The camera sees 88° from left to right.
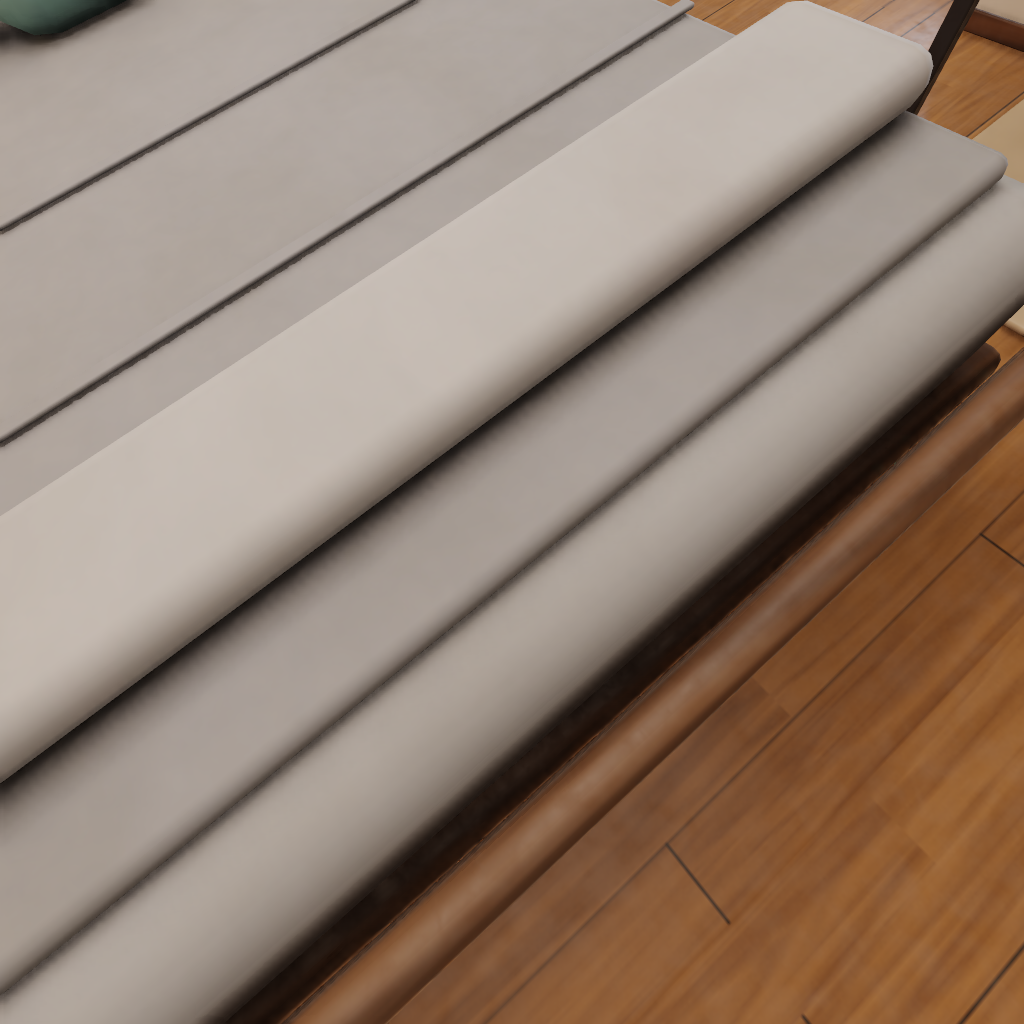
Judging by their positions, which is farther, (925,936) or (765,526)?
(925,936)

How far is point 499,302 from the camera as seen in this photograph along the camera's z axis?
1.737 feet

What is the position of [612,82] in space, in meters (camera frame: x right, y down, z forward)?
(0.147, -0.628, 0.766)

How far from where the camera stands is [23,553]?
47.6cm

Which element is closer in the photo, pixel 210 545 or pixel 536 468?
pixel 210 545

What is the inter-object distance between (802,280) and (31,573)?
0.82 m

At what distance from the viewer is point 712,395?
54.2cm

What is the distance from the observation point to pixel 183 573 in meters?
0.45

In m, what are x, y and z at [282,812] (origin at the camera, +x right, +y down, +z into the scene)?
(-0.201, 0.263, 0.458)

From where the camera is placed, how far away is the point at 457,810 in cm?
55.4

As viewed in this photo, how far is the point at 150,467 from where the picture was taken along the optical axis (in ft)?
1.63

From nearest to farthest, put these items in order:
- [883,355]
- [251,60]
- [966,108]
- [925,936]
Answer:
1. [883,355]
2. [925,936]
3. [251,60]
4. [966,108]

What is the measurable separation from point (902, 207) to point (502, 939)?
113.6 centimetres

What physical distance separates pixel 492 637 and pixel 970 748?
86.6cm

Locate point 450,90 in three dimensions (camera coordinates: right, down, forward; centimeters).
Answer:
(-9.4, -64.7, 80.5)

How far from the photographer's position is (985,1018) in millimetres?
715

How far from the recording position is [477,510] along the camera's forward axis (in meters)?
0.52

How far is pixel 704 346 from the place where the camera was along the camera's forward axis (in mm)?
564

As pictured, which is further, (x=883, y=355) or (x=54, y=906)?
(x=883, y=355)

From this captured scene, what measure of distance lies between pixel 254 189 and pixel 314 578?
61.9cm

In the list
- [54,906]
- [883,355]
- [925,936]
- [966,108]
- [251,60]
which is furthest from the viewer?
[966,108]

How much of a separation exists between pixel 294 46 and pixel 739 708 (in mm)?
1379

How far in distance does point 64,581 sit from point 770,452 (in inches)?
26.80
